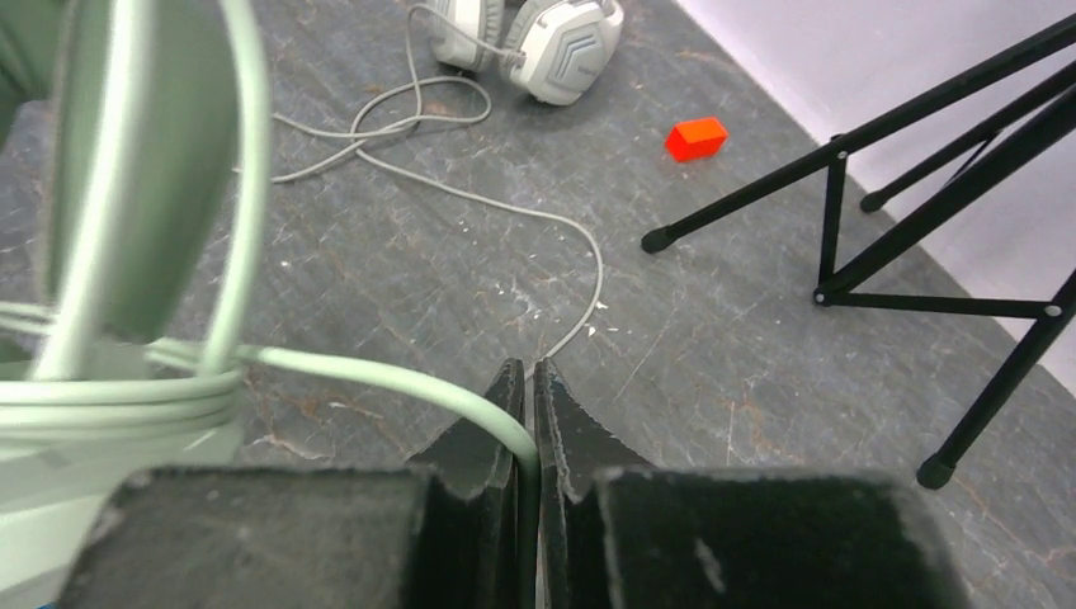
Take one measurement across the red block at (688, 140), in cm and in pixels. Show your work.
True span ≈ 5.8 cm
Edges: (666, 145), (726, 132)
Span in the image = √((726 − 666)² + (145 − 132)²) = 61 px
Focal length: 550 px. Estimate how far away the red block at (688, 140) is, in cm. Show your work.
Depth = focal length × true span ÷ span in the image = 550 × 5.8 ÷ 61 = 52.3 cm
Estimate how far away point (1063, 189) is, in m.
0.463
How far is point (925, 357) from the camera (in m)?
0.469
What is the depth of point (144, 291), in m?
0.121
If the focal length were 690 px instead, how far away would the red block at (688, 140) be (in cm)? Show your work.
Depth = focal length × true span ÷ span in the image = 690 × 5.8 ÷ 61 = 65.6 cm
